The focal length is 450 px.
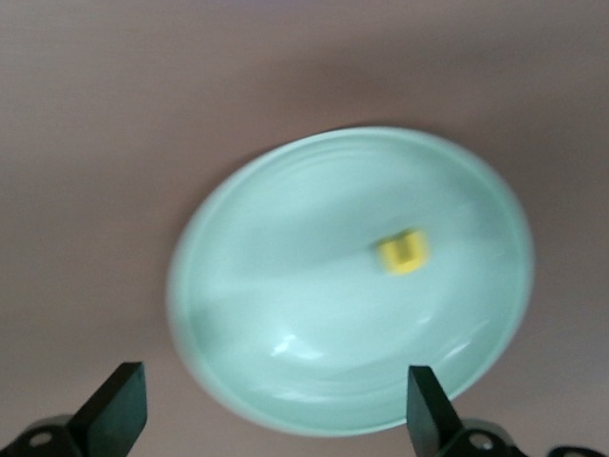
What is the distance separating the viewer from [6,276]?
10.04 inches

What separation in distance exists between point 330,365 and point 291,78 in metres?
0.178

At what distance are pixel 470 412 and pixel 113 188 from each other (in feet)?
0.929

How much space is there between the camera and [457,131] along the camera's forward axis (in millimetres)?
242

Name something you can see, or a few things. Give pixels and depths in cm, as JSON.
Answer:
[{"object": "green plate", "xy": [272, 279], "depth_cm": 26.4}]

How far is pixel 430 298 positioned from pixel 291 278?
3.45 inches

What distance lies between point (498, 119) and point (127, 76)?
0.193 metres

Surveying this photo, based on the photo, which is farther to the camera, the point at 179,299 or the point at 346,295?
the point at 346,295

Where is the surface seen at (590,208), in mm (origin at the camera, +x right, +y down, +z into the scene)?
(172, -12, 267)

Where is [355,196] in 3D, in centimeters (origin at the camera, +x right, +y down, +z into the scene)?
(2.8, -1.7, 24.8)

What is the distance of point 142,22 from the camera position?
0.207 meters

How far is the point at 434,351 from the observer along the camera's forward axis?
0.292 meters

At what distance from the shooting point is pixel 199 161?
0.237 meters

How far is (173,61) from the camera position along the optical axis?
21.6 cm

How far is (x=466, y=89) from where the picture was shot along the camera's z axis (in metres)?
0.233

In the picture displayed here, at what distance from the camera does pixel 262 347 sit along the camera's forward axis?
281 millimetres

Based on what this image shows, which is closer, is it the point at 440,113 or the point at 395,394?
the point at 440,113
